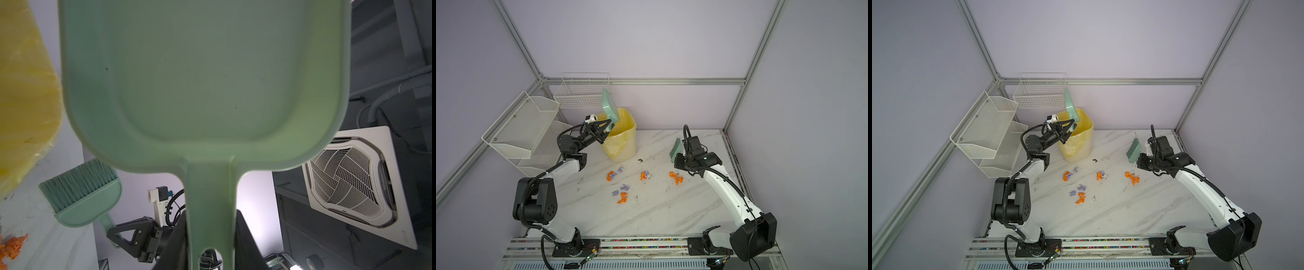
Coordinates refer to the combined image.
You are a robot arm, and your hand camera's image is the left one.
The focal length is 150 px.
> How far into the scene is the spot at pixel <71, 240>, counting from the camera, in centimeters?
49.9cm
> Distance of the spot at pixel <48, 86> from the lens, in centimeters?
14.1cm
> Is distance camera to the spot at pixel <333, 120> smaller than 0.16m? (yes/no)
Yes
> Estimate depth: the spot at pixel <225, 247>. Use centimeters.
7.6cm
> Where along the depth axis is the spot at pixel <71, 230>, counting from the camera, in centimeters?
50.9cm
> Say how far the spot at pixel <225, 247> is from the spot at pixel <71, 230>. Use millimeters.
693mm
